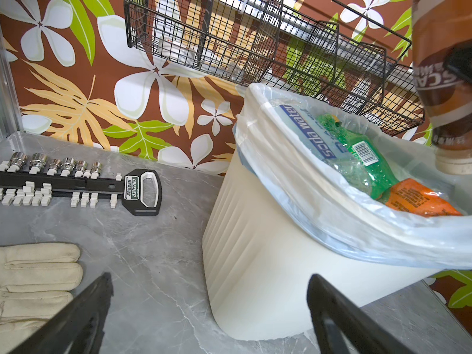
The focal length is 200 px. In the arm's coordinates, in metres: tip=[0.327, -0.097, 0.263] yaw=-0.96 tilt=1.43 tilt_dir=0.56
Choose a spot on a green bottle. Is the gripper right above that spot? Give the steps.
Green bottle: pixel (355, 142)
Going straight down, the gripper lands: below the picture
Offset right in the picture ≈ 0.202 m
Offset up in the picture ≈ 0.194 m
Picture right, in the arm's axes = (cos(yaw), sin(yaw)) = (cos(-0.96), sin(-0.96)) = (0.574, -0.819)
Picture up, in the arm's axes = (-sin(yaw), cos(yaw)) = (0.819, 0.574)
Move = offset right × picture right + offset up × picture up = 0.202 × (0.574, -0.819) + 0.194 × (0.819, 0.574) = (0.275, -0.054) m
Goal = tip + move = (0.327, -0.097) + (0.275, -0.054) = (0.602, -0.151) m
Length of the move = √(0.275² + (-0.054)²) = 0.280 m
Lined up (within 0.02 m)? 0.280 ≥ 0.02, so no
